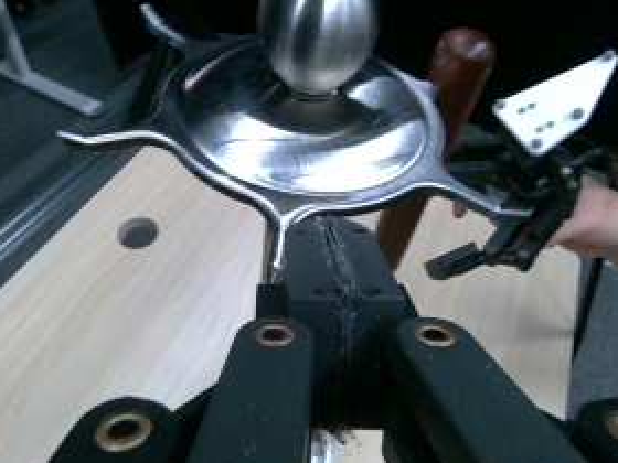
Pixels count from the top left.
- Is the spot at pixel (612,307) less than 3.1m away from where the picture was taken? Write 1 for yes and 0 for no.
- 1
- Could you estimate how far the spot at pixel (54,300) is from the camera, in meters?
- 0.514m
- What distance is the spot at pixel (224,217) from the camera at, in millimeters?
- 615mm
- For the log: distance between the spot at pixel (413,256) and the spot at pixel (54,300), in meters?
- 0.425m
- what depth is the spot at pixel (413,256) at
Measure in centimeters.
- 60.8cm
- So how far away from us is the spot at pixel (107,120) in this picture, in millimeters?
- 1681mm
